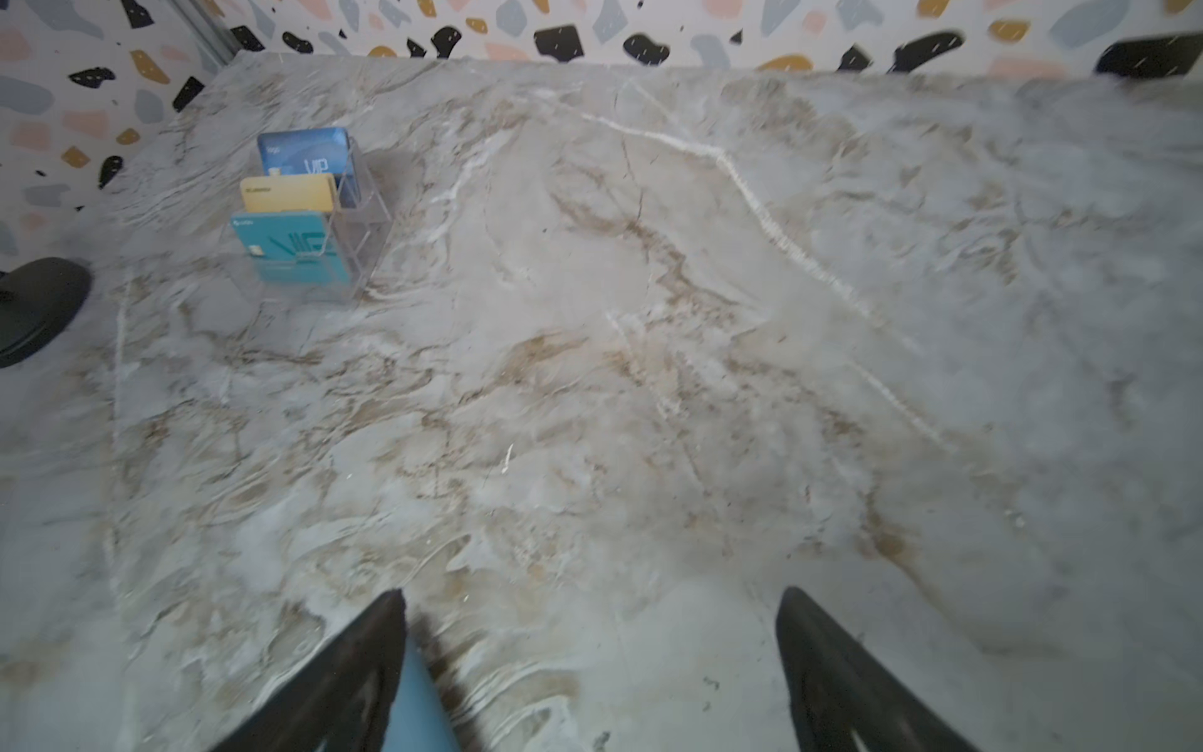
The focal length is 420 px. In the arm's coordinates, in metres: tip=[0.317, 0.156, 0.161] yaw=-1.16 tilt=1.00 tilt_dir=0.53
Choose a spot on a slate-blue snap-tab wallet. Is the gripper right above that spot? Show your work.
Slate-blue snap-tab wallet: at (421, 709)
Spot straight below the gripper: (639, 621)
Gap right in the picture: about -0.103 m
Gap up in the picture: about -0.034 m
Picture right, in the arm's axes = (cos(yaw), sin(yaw)) = (cos(-1.16), sin(-1.16)) = (0.399, -0.917)
Picture up, in the arm's axes = (-sin(yaw), cos(yaw)) = (0.917, 0.399)
Move = gap right * picture right + gap up * picture up = -0.103 * (0.399, -0.917) + (-0.034) * (0.917, 0.399) = (-0.072, 0.081) m
Goal = tip + move = (0.317, 0.156) + (-0.072, 0.081) = (0.245, 0.237) m
Distance to move = sqrt((-0.072)^2 + 0.081^2) = 0.108 m
Lined up (within 0.02 m)? 0.108 >= 0.02, so no
